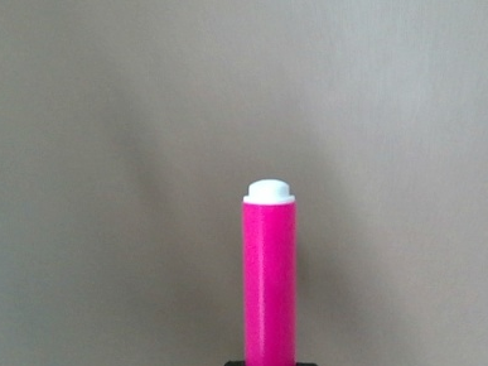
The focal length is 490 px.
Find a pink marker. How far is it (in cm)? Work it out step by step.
Pixel: (269, 205)
Endpoints: (246, 342), (294, 342)
Apparent size = 294 - 246 = 48 px
Actual size ~ 1.4 cm
Distance = focal length * actual size / apparent size = 490 * 1.4 / 48 = 14.3 cm
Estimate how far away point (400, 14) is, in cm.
26.1
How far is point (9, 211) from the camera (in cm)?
29.5
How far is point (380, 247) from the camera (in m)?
0.28
